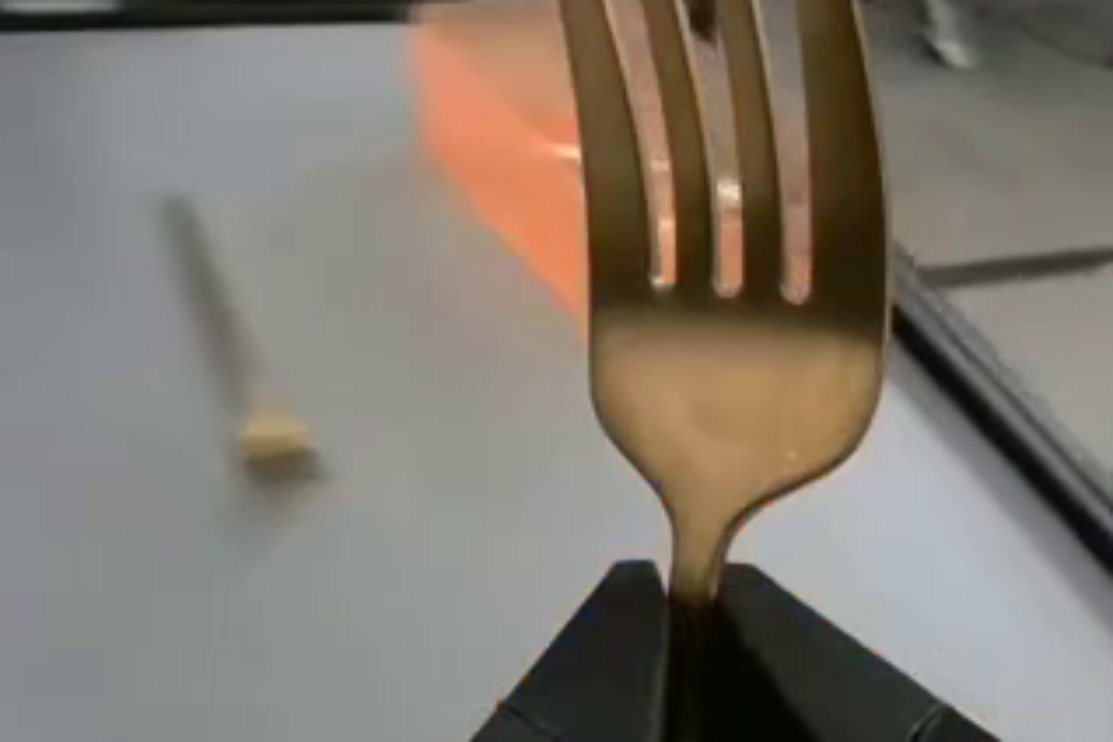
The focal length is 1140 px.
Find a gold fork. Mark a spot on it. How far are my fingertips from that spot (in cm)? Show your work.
Where the fingertips would meet: at (709, 618), depth ≈ 10.9 cm
Gold fork: at (733, 372), depth ≈ 9.6 cm
Ahead = object depth - fingertip depth = 9.6 - 10.9 = -1.3 cm
Right of the fingertips ≈ 0.1 cm
Down from the fingertips ≈ -2.3 cm
Distance = √(ahead² + right² + down²) = √((-1.3)² + 0.1² + (-2.3)²) = 2.6 cm
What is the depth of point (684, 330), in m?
0.096
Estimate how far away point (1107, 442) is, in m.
1.875
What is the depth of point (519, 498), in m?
0.398
